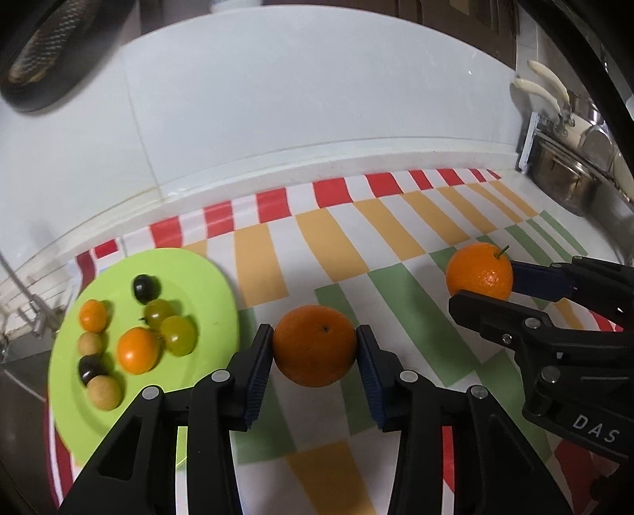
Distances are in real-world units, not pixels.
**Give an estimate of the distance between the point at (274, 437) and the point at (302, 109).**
roughly 30.6 cm

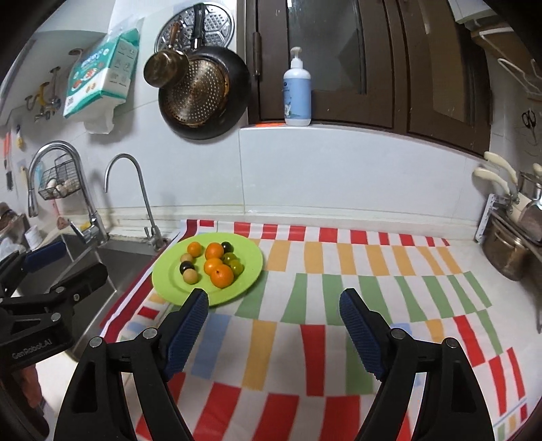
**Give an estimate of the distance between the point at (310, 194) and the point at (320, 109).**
roughly 21.3 cm

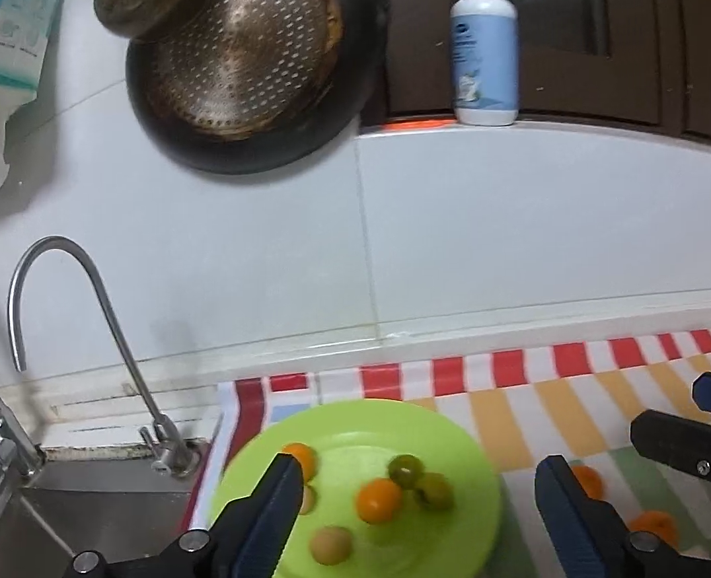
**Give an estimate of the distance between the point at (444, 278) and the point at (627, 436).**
roughly 23.1 cm

